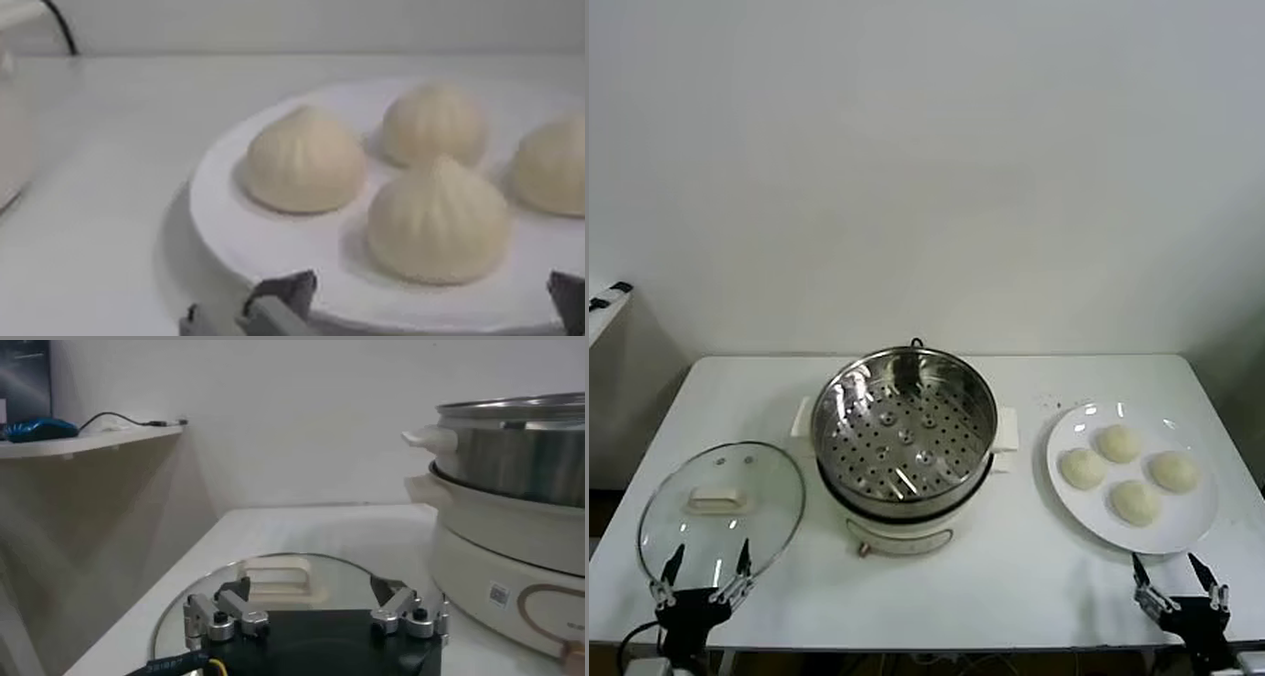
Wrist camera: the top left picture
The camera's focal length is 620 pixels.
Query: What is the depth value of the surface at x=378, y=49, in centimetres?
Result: 68.5 centimetres
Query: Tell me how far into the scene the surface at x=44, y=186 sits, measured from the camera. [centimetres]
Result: 47.1 centimetres
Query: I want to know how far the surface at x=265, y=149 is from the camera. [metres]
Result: 0.383 metres
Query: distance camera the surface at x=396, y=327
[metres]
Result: 0.278 metres
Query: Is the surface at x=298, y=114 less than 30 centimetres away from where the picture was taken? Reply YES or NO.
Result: NO
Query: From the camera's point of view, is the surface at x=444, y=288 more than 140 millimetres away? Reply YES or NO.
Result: YES
